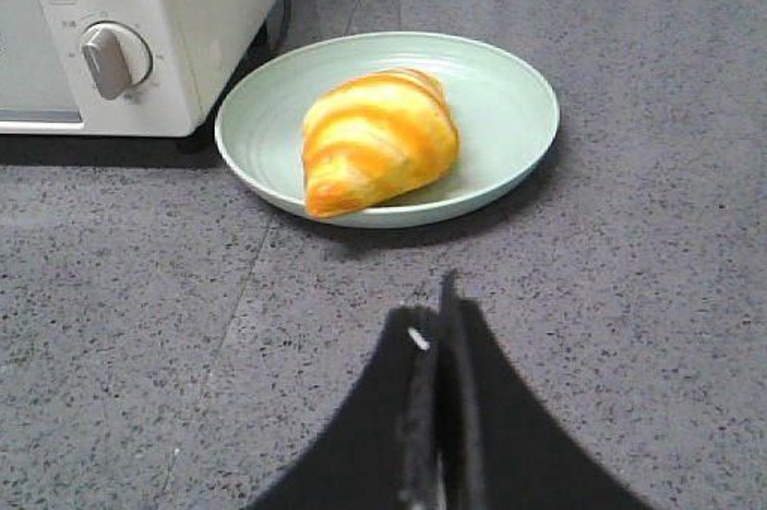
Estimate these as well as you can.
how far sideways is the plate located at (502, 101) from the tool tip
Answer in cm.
Right 4.4 centimeters
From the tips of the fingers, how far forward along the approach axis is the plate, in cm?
Approximately 34.7 centimeters
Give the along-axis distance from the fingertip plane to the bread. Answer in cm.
Approximately 23.7 centimeters
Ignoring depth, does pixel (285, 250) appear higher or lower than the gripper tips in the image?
Higher
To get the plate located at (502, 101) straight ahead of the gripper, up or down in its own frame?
Down
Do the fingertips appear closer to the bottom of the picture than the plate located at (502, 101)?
Yes
